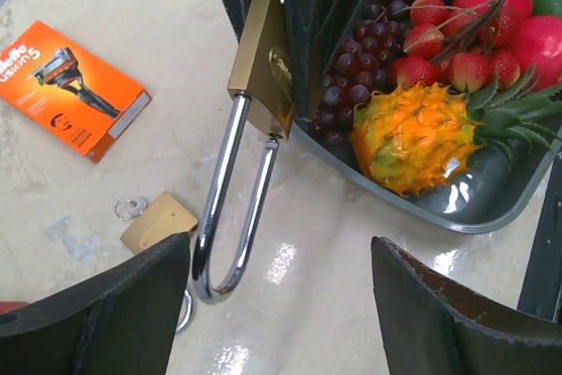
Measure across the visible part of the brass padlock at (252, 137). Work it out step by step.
Real size ≈ 12.5 cm
Endpoints: (219, 302), (280, 3)
Size in pixels = √((280 − 219)² + (302 − 3)²) = 305 px
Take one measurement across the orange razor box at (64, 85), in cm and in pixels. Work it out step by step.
Real size ≈ 9.8 cm
Endpoints: (38, 123), (89, 52)
Size in pixels = √((89 − 38)² + (123 − 52)²) = 87 px
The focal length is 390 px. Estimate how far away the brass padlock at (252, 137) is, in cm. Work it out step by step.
Distance from the camera = focal length × real size / size in pixels = 390 × 12.5 / 305 = 16.0 cm
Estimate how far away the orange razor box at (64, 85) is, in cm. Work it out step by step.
Distance from the camera = focal length × real size / size in pixels = 390 × 9.8 / 87 = 43.9 cm
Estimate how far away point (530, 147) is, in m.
0.347
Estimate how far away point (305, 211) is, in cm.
40.7
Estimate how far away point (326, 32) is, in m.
0.188
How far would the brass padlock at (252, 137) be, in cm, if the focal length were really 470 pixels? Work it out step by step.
Distance from the camera = focal length × real size / size in pixels = 470 × 12.5 / 305 = 19.3 cm
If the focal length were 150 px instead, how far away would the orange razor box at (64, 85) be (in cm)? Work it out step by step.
Distance from the camera = focal length × real size / size in pixels = 150 × 9.8 / 87 = 16.9 cm
